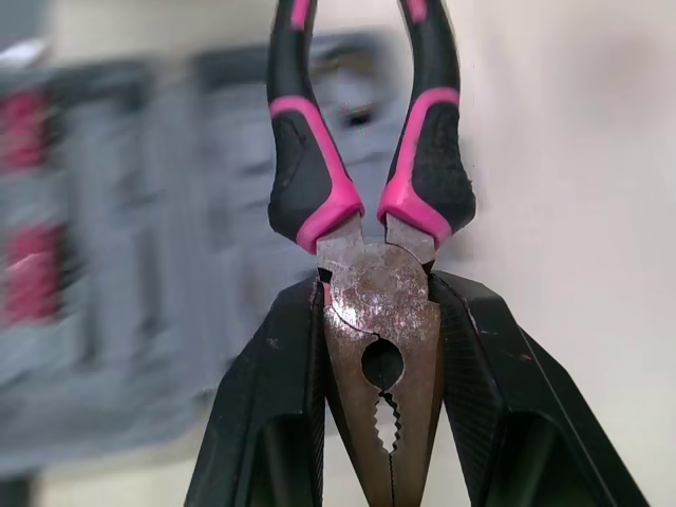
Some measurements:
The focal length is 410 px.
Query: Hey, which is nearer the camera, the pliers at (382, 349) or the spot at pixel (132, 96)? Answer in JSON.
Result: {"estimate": "pliers at (382, 349)"}
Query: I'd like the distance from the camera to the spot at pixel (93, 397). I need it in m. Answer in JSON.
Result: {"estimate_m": 0.191}
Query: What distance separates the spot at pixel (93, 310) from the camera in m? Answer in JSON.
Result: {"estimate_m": 0.197}
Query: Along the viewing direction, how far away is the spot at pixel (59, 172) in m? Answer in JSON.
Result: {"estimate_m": 0.211}
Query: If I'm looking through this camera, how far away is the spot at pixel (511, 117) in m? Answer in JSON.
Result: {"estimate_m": 0.238}
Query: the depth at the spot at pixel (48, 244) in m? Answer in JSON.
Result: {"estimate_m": 0.200}
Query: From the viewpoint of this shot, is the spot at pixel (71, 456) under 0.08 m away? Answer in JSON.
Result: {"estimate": false}
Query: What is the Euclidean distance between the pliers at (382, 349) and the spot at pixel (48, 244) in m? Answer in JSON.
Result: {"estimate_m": 0.191}
